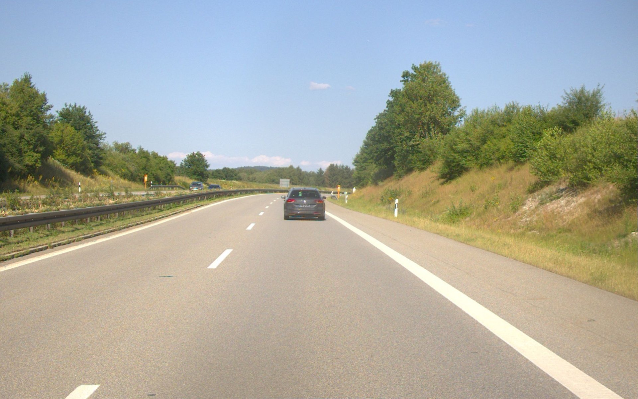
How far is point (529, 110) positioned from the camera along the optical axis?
75565 mm

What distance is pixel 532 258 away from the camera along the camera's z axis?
900 inches

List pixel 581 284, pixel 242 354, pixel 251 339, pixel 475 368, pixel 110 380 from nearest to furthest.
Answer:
pixel 110 380
pixel 475 368
pixel 242 354
pixel 251 339
pixel 581 284

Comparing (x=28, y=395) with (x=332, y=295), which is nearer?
(x=28, y=395)

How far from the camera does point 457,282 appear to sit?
17790mm

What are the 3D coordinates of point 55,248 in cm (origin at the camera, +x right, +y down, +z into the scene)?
(-585, 118, 2545)

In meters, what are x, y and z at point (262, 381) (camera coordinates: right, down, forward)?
(-0.42, 1.41, 8.70)

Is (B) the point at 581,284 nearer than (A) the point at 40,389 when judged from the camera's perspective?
No

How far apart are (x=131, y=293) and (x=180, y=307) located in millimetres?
1822

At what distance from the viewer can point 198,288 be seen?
1645cm

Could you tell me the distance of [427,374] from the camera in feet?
30.0

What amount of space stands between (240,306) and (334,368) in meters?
4.91

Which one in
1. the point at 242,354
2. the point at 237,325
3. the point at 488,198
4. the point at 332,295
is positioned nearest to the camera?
the point at 242,354

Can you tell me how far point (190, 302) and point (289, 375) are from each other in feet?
18.6

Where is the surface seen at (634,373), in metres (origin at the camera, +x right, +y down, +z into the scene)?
(2.59, 1.44, 9.26)

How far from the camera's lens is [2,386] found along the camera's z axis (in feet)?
28.0

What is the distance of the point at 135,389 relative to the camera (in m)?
8.40

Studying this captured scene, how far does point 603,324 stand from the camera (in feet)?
40.8

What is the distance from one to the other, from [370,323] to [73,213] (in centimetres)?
1927

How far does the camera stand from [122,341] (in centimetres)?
1091

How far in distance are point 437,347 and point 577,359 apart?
135cm

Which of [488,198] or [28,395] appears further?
[488,198]

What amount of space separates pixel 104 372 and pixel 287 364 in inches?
60.8
